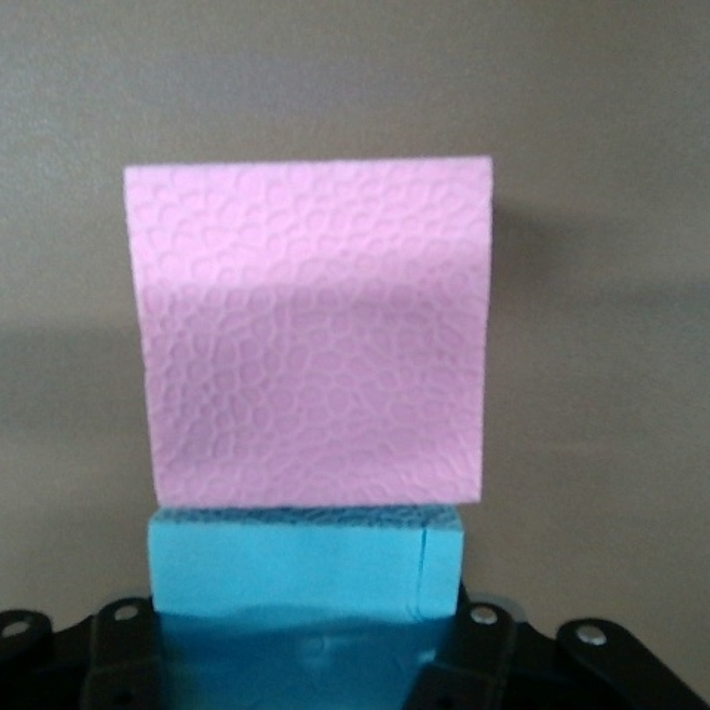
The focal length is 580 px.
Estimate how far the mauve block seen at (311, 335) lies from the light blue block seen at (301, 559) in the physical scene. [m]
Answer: Roughly 0.042 meters in a straight line.
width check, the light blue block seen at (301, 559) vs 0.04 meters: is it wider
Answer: Nope.
